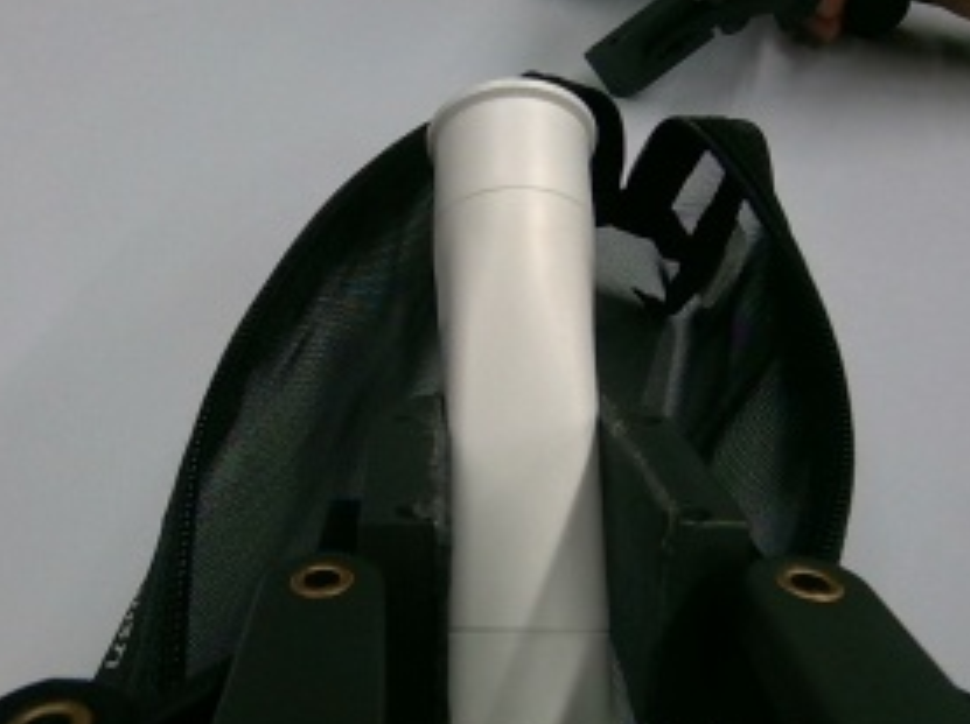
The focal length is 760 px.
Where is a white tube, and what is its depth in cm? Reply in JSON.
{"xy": [516, 131], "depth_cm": 12.3}
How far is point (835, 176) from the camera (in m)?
0.268
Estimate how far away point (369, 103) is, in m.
0.272
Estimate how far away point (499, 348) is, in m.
0.105
